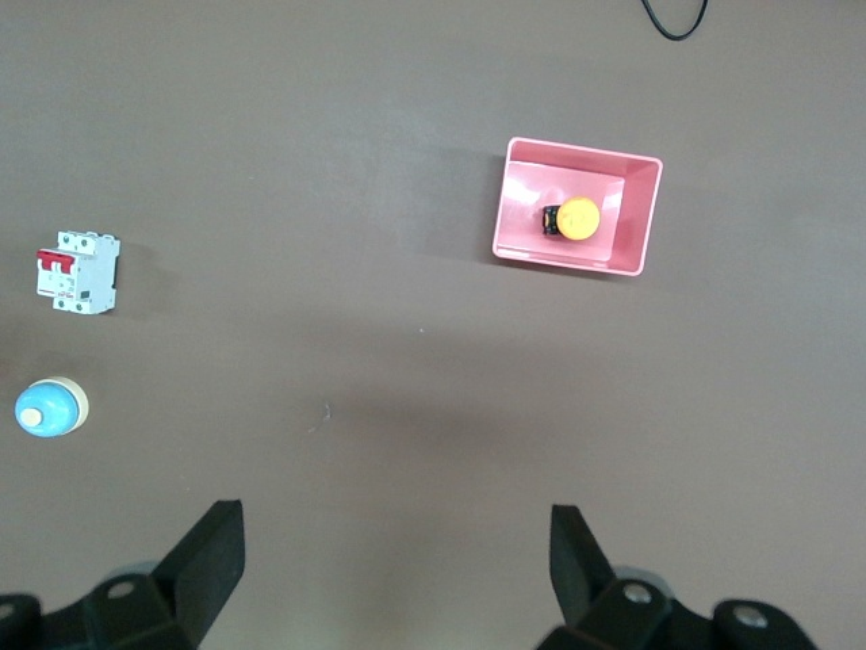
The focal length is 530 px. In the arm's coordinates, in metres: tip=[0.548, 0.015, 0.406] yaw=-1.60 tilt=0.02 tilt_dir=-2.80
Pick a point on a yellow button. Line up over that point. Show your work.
Yellow button: pixel (578, 217)
Spot straight below the gripper: (419, 330)
Error right in the image ~ 0.142 m
Error up in the image ~ 0.112 m
Image right, in the arm's axes = (cos(yaw), sin(yaw)) = (cos(-1.60), sin(-1.60)) = (-0.029, -1.000)
Image up, in the arm's axes = (-sin(yaw), cos(yaw)) = (1.000, -0.029)
Move = error right * image right + error up * image up = 0.142 * (-0.029, -1.000) + 0.112 * (1.000, -0.029) = (0.108, -0.145) m
New position = tip + move = (0.548, 0.015) + (0.108, -0.145) = (0.656, -0.130) m
Distance to move = sqrt(0.108**2 + (-0.145)**2) = 0.181 m
Lined up before the move (within 0.02 m)? 0.181 >= 0.02, so no
